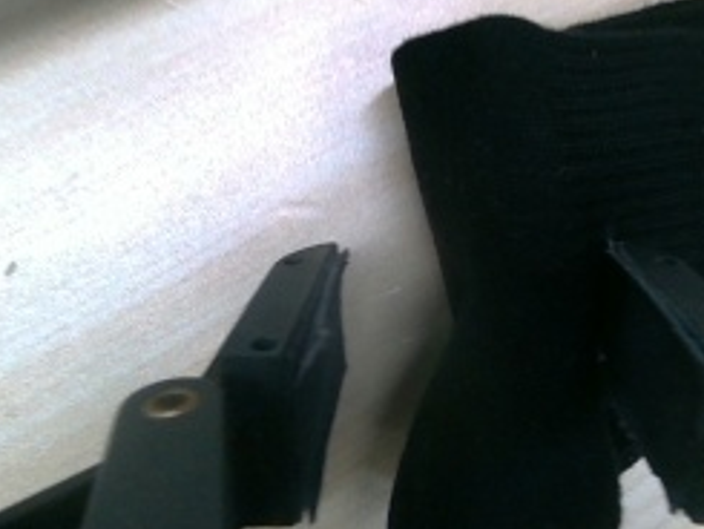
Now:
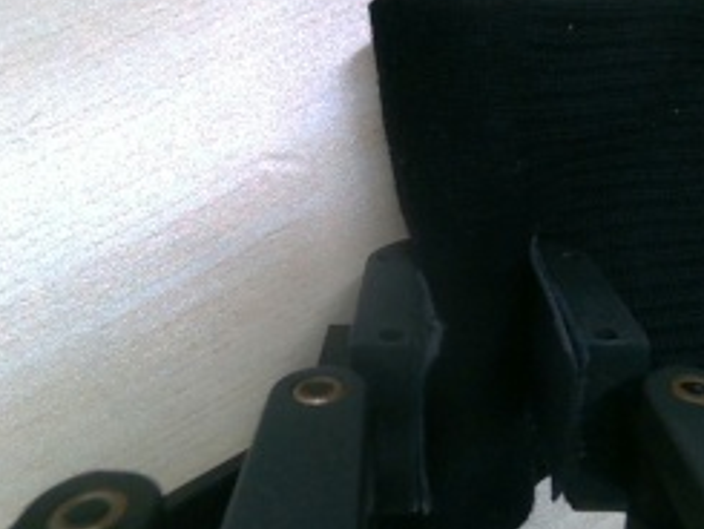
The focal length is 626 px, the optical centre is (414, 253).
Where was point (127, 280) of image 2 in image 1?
[161, 323]
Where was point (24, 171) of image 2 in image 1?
[65, 226]
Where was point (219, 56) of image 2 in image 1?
[240, 113]
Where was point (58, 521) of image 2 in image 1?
on the gripper
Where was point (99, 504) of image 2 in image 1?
on the gripper
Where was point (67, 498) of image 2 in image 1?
on the gripper
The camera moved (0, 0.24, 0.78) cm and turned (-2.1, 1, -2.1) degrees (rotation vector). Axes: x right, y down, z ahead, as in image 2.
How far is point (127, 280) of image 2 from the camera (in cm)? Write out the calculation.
In image 1: (161, 323)
Lens distortion: small
Without the rotation = (161, 323) rotated by (2.1, -1, 2.1) degrees = (147, 291)
Disparity in x = 147 - 127 = 20 px
Pixels from centre = 147 - 414 = -267 px
Depth = (focal length * move right - pixels from centre * move ahead) / disparity = (626 * 0 - (-267) * 0.78) / 20 = (0 - (-208.26)) / 20 = 208.26 / 20 = 10.4 cm
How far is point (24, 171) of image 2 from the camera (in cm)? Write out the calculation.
In image 1: (65, 226)
Lens distortion: small
Without the rotation = (65, 226) rotated by (2.1, -1, 2.1) degrees = (51, 189)
Disparity in x = 51 - 24 = 27 px
Pixels from centre = 51 - 414 = -363 px
Depth = (focal length * move right - pixels from centre * move ahead) / disparity = (626 * 0 - (-363) * 0.78) / 27 = (0 - (-283.14)) / 27 = 283.14 / 27 = 10.5 cm
